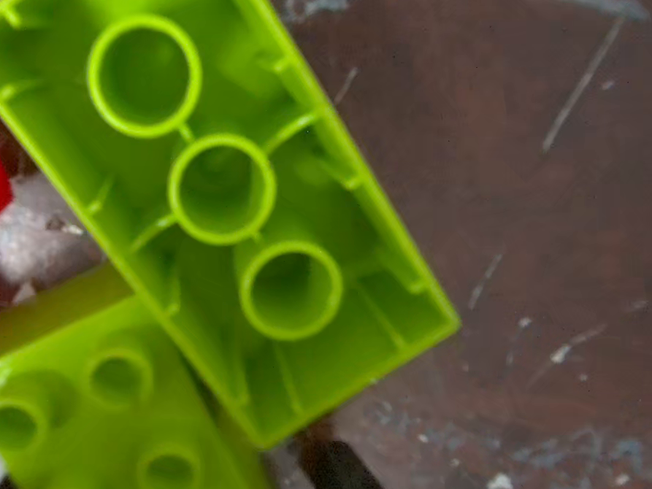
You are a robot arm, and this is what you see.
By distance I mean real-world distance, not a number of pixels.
As the crow flies, the point at <384, 480> to the point at <632, 198> is 67 mm.
In this image, the depth of the point at <563, 181> is roughly 99 mm.
Measured in 3D, the distance from the point at <457, 428> to the point at <445, 344> is 18 mm.
Seen from the camera, of the point at <444, 330> and the point at <457, 428> the further one is the point at <457, 428>.
The nearer to the camera, of the point at <520, 70> and the point at <384, 480>, is the point at <520, 70>.
In this image, the depth of the point at <632, 198> is roughly 103 mm.
The distance separating the point at <563, 181> and the point at <520, 70> is roughly 20 mm.
Measured from the camera, the point at <445, 344> is 105 mm away.
